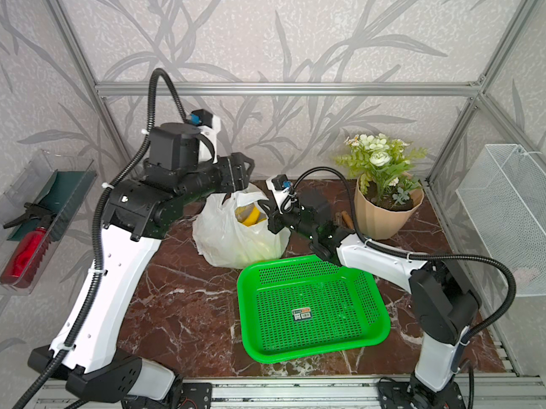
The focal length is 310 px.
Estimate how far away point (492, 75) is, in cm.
91.0
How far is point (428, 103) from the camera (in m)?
1.027
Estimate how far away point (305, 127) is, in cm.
109.9
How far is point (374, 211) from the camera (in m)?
0.918
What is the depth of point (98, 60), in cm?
89.9
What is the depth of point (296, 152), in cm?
118.4
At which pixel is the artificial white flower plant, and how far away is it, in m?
(380, 163), 0.857 m
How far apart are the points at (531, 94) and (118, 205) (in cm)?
101.0
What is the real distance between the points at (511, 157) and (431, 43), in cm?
38.4
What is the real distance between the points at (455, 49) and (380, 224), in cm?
54.9
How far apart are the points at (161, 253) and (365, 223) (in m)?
0.669
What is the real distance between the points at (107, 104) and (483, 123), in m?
1.206
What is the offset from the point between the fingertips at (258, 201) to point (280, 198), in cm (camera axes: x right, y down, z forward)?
5.9, -0.7, -9.5
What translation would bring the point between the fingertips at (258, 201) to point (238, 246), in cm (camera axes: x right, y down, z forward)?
-5.6, 12.6, 2.9
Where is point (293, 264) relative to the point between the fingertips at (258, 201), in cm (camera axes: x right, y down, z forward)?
10.0, 18.1, 4.7
